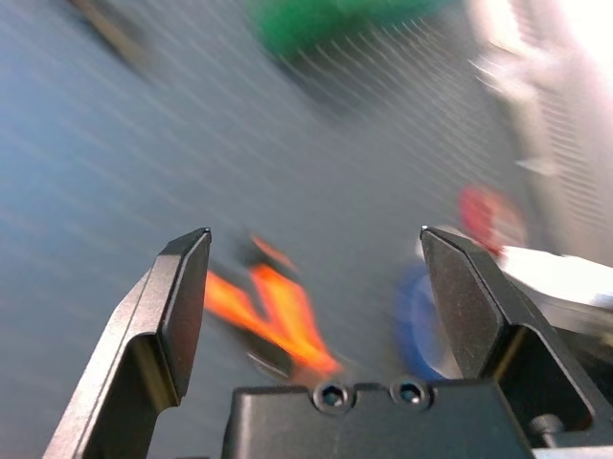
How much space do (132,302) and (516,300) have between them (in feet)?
0.28

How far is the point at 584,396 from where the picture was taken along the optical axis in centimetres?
6.6

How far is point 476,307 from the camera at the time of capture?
0.09 metres

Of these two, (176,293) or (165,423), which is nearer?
(176,293)

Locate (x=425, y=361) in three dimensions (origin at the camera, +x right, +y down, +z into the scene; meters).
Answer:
(0.101, 0.110, 0.318)

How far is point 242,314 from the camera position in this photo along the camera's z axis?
0.771 ft

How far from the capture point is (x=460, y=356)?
101 millimetres

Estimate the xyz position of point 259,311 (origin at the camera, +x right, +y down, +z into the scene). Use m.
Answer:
(-0.031, 0.051, 0.243)

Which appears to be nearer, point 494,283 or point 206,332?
point 494,283

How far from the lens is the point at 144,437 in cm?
8.0

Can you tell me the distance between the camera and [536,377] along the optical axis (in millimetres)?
77

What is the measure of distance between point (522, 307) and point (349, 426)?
0.05 m

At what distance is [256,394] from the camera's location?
0.204 ft

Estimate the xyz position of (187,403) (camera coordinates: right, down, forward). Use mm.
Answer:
(-64, 91, 199)

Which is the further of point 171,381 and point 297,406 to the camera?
point 171,381

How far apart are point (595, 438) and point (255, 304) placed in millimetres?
199

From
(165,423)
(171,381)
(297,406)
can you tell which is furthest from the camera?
(165,423)

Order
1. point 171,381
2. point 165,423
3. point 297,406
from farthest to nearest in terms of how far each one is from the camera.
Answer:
point 165,423, point 171,381, point 297,406

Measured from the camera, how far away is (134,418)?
0.247 ft

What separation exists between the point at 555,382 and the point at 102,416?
0.08 metres

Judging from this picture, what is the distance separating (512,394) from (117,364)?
8.4 centimetres

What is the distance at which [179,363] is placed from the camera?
8.9cm

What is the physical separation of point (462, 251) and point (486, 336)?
0.99 inches
